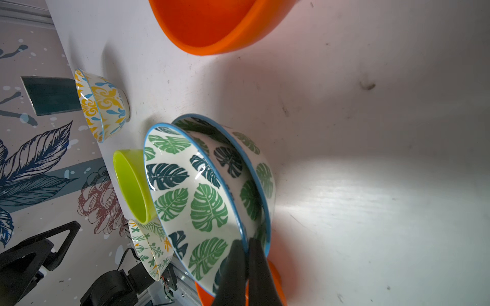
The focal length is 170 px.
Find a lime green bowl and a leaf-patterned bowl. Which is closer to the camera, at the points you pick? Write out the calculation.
Lime green bowl: pixel (128, 162), depth ≈ 22.7 cm
Leaf-patterned bowl: pixel (196, 211), depth ≈ 16.3 cm
Comparison: 16.3 < 22.7
Answer: leaf-patterned bowl
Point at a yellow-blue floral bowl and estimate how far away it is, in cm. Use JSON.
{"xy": [104, 104], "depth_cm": 27.5}
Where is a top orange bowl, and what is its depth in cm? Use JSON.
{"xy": [208, 27], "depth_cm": 11.0}
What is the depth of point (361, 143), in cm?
10.7
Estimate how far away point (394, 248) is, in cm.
11.1
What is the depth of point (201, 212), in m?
0.163
